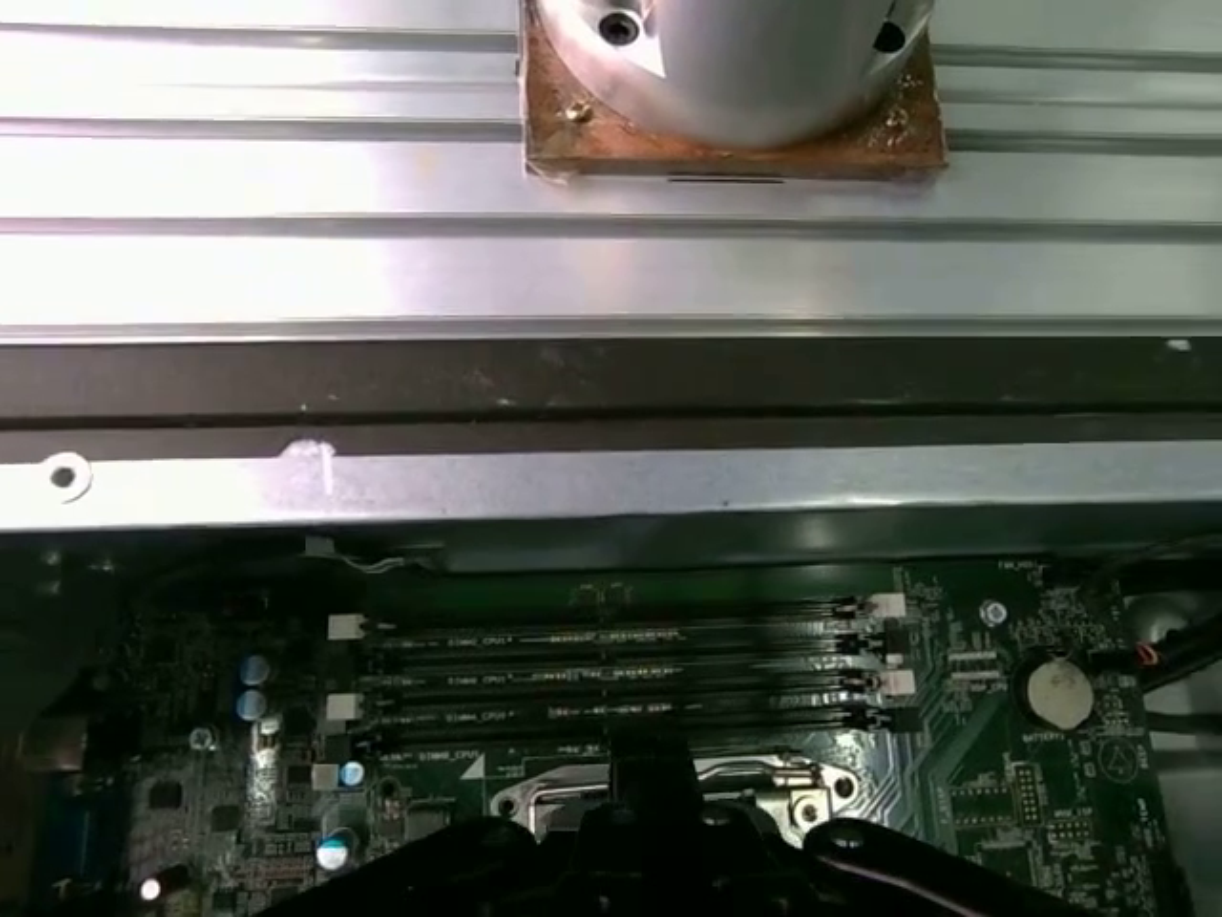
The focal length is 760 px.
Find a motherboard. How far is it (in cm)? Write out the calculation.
Location: (302, 721)
Endpoints: (90, 738), (1148, 738)
Apparent span = 1148 - 90 = 1058 px
Physical span ≈ 29.2 cm
Depth = focal length × physical span / apparent span = 760 × 29.2 / 1058 = 21.0 cm
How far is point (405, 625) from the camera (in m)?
0.213
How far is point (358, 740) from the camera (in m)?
0.194
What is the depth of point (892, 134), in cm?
28.1
